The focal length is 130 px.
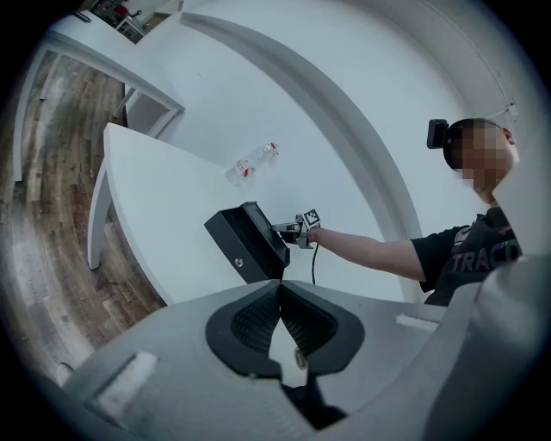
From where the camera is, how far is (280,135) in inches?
24.86

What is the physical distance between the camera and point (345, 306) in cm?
6.5

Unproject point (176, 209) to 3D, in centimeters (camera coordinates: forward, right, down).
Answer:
(23.0, -20.4, -1.9)

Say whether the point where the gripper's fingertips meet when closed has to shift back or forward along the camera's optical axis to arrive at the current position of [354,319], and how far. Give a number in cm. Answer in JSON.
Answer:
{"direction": "back", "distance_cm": 5.7}

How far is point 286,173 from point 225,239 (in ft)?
1.669

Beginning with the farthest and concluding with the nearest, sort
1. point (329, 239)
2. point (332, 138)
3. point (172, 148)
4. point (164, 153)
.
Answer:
point (332, 138) → point (329, 239) → point (172, 148) → point (164, 153)

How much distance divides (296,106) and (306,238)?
0.720 meters

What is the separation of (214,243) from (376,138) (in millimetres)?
770

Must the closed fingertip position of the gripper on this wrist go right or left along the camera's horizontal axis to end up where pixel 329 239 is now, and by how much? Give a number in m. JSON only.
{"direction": "right", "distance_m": 0.185}

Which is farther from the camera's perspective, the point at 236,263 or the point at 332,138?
the point at 332,138

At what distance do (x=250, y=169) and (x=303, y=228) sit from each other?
0.382 metres

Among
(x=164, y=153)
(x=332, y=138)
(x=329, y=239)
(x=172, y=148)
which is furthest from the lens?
(x=332, y=138)

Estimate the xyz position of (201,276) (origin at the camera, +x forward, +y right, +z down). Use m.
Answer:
(0.199, -0.130, 0.100)

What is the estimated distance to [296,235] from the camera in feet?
1.664

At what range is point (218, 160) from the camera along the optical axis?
0.677 meters

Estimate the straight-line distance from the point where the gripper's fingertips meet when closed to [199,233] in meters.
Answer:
0.226

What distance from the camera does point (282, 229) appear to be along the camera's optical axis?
490mm

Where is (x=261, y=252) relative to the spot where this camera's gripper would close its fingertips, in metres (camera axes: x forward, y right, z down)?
(0.285, -0.055, 0.052)

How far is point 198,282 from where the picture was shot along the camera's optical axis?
0.604ft

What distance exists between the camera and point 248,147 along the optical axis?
2.145 ft

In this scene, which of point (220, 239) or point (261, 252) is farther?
point (261, 252)

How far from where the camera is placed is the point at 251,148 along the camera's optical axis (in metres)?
0.653

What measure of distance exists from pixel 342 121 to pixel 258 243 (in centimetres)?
77.6

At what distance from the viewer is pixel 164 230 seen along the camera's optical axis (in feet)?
0.594

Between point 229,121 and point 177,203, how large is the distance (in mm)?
672

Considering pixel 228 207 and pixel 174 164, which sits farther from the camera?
pixel 228 207

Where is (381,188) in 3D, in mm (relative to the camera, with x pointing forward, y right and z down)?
(619, 607, -178)
